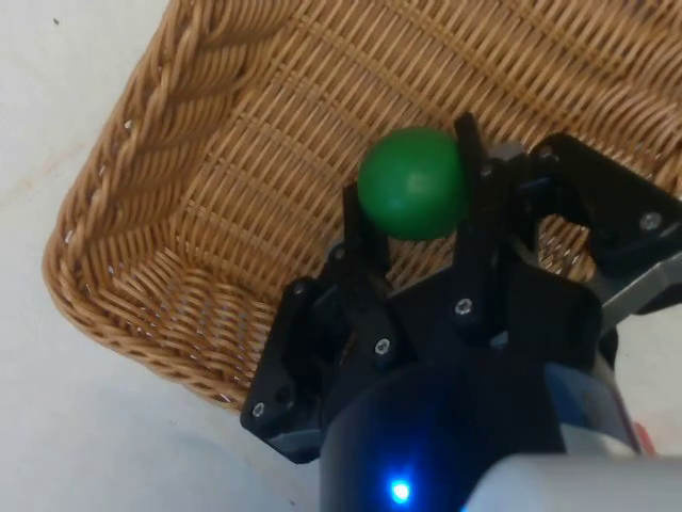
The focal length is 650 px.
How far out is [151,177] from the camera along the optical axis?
274 mm

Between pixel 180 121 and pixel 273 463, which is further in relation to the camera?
pixel 273 463

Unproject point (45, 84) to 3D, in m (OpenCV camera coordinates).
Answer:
(-0.132, -0.081, 0.290)

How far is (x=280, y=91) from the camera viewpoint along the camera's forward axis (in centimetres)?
28.0

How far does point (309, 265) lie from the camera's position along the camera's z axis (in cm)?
31.7

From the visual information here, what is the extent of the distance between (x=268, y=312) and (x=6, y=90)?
0.510 feet

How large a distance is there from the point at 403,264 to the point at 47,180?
0.577ft

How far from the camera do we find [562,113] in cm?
27.6

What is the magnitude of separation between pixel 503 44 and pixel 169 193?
0.16 meters

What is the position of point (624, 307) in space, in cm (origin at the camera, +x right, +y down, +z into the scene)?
(6.8, 1.0, 15.7)

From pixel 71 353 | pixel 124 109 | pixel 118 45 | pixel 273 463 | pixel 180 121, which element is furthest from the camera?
pixel 273 463

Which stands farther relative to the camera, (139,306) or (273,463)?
(273,463)

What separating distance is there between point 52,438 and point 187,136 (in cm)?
23.3

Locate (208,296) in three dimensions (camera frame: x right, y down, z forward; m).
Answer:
(-0.065, 0.014, 0.315)

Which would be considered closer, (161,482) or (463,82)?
(463,82)

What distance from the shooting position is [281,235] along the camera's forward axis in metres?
0.31

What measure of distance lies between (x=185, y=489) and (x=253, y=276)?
0.18 metres

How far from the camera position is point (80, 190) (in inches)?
10.01

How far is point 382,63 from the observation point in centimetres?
27.2

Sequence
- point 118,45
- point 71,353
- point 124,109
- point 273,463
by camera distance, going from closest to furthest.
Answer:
1. point 124,109
2. point 118,45
3. point 71,353
4. point 273,463

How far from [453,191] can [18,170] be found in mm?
218

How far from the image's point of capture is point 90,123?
298mm

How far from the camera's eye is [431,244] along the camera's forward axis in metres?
0.31
